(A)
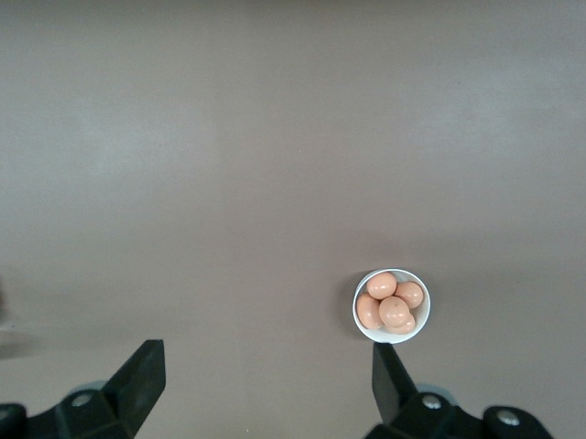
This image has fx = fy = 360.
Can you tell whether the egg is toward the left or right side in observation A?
right
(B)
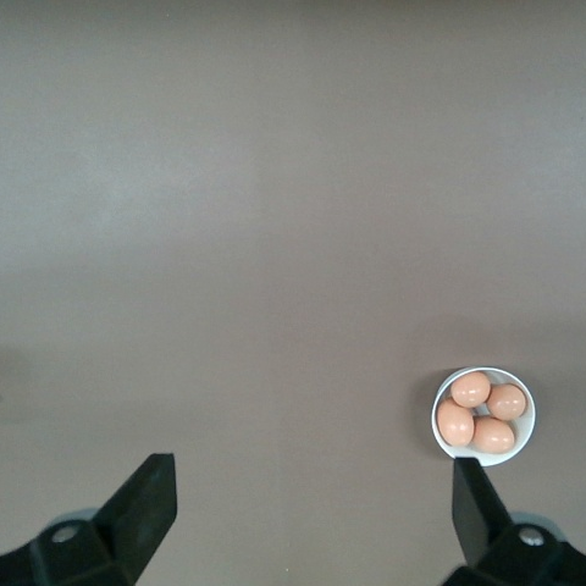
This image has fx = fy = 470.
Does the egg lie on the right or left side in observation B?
right
